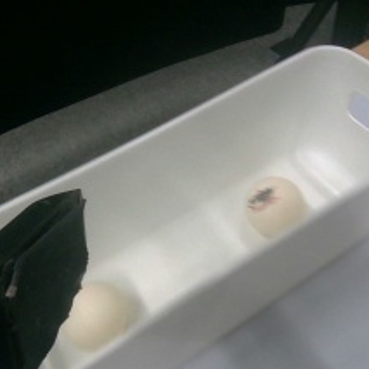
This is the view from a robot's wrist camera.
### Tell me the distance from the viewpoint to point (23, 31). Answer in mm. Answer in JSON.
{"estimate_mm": 1003}

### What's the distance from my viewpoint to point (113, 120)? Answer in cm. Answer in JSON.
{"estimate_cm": 133}

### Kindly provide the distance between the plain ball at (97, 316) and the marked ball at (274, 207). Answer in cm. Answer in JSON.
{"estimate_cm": 13}

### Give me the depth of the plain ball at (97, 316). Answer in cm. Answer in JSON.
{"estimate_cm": 22}

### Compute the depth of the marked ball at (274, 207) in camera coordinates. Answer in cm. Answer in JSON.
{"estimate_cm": 24}

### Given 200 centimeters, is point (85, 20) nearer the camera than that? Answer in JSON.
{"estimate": true}

